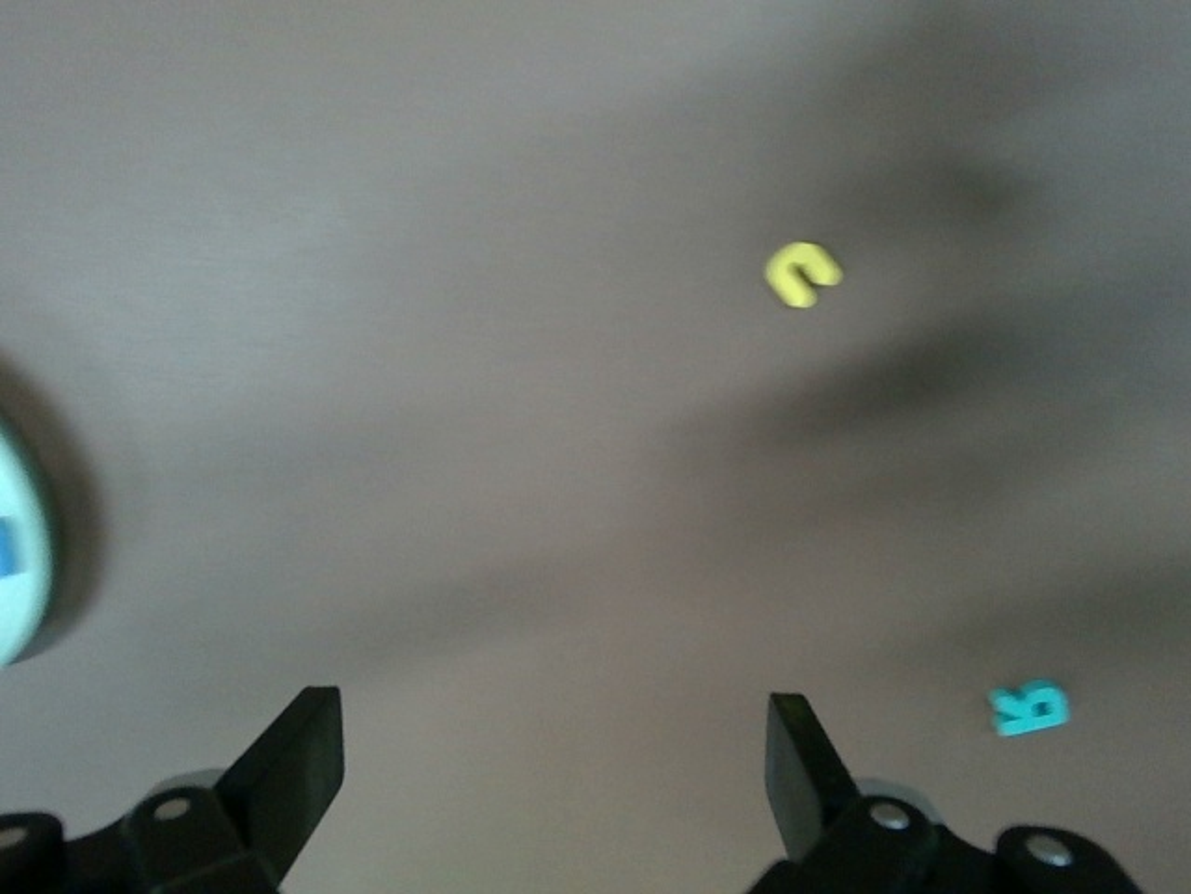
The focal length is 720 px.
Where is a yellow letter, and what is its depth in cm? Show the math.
Position in the image: (802, 274)
Edge pixels: (776, 293), (827, 250)
Size in the image = sqrt((827 - 776)^2 + (293 - 250)^2) = 67 px
Actual size: about 2.8 cm
Distance = focal length * actual size / size in the image = 720 * 2.8 / 67 = 30.1 cm
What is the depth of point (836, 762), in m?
0.121
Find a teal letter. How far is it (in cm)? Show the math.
Position in the image: (1030, 708)
Edge pixels: (993, 715), (1067, 699)
Size in the image = sqrt((1067 - 993)^2 + (715 - 699)^2) = 76 px
Actual size: about 3.8 cm
Distance = focal length * actual size / size in the image = 720 * 3.8 / 76 = 36.0 cm
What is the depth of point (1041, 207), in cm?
31.0
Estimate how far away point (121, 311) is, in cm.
33.1
